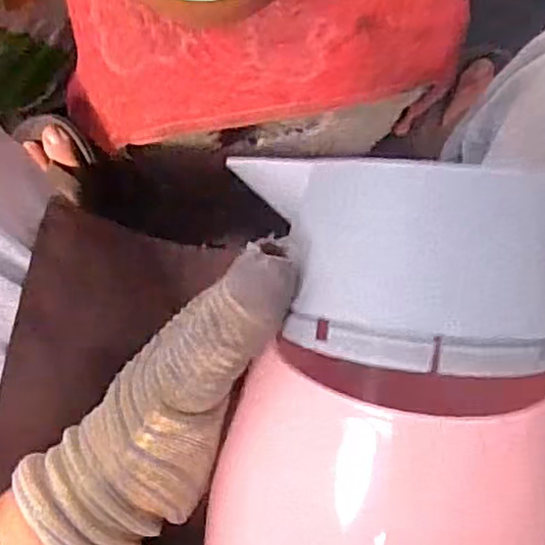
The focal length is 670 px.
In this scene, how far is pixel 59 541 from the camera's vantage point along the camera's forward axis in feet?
0.727

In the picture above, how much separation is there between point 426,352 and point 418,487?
0.204ft

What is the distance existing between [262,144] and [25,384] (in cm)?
27.8

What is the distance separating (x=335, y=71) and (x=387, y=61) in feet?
0.093

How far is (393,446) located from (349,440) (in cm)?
1.5

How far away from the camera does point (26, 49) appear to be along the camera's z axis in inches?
22.20

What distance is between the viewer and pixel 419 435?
0.215 metres

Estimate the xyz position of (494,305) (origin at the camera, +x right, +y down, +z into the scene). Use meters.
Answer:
(0.066, 0.011, 0.202)

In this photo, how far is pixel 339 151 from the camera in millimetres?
530

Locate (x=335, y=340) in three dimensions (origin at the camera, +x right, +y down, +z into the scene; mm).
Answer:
(18, 20, 191)

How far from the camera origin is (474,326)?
0.660ft

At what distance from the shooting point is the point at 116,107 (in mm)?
368

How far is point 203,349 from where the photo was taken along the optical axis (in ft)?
0.670

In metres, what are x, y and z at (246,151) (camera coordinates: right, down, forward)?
(-0.020, -0.090, 0.510)

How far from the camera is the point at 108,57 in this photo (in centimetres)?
36.9

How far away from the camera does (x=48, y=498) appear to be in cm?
22.6

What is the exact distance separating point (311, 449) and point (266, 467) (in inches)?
0.73
